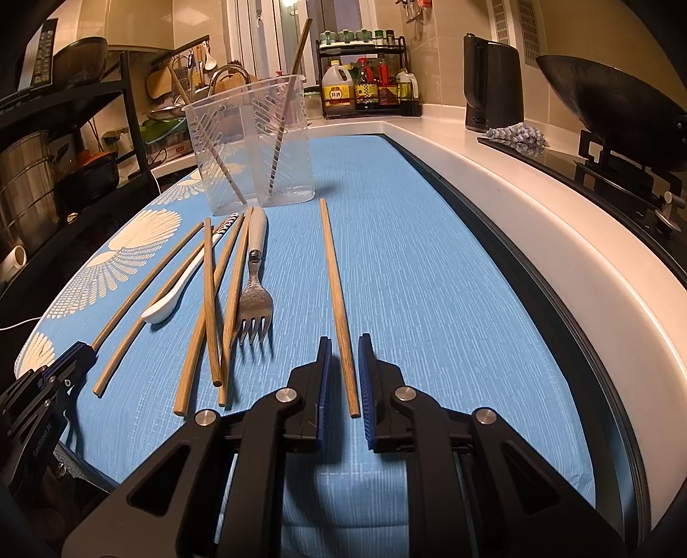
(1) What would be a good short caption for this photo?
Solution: Robot gripper sorting utensils in a kitchen
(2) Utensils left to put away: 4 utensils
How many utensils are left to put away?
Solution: There are 4 utensils left to put away.
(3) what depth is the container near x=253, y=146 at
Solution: around 26.6 centimetres
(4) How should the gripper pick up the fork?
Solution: Close the jaws gently around its handle and keep the prongs pointing away from anything they could scratch.
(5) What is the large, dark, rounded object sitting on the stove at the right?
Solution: A wok
